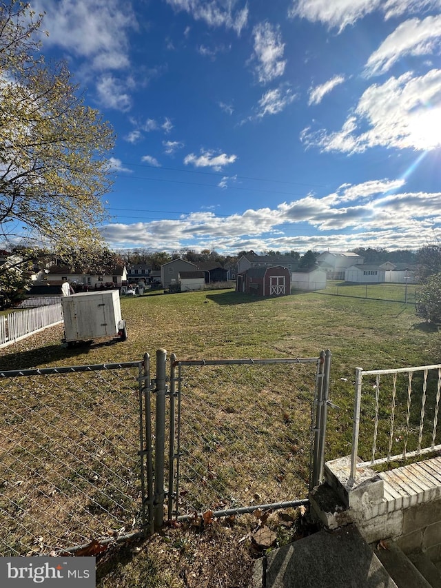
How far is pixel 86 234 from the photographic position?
748 cm

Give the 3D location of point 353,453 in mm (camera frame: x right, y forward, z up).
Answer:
(1157, 2191, -1388)

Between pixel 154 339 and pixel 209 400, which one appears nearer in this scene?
pixel 209 400

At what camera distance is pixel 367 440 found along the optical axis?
3721 millimetres

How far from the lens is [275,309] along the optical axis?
17.8 metres

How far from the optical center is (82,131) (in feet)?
23.1

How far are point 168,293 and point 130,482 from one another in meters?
37.1

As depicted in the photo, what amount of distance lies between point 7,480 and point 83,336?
6344 mm

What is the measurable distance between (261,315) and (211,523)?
1352 centimetres

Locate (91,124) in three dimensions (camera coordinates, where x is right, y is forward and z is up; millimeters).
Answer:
(-3724, 7242, 4886)

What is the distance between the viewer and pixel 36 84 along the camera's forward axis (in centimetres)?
611

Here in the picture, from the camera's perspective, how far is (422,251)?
1758cm

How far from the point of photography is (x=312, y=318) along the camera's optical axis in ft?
46.4

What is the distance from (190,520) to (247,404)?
2.54m

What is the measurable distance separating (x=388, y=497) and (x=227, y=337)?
7965 millimetres

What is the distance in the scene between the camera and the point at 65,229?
718 centimetres

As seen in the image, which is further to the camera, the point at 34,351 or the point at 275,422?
the point at 34,351

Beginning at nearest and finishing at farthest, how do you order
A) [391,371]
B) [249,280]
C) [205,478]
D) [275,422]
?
1. [391,371]
2. [205,478]
3. [275,422]
4. [249,280]

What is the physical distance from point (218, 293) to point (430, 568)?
1231 inches

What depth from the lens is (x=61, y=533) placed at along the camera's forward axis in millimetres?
2365

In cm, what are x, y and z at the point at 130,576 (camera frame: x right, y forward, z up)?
(-68, 189, -213)

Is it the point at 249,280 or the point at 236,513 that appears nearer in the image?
the point at 236,513

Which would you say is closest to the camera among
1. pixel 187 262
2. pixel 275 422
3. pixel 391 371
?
pixel 391 371
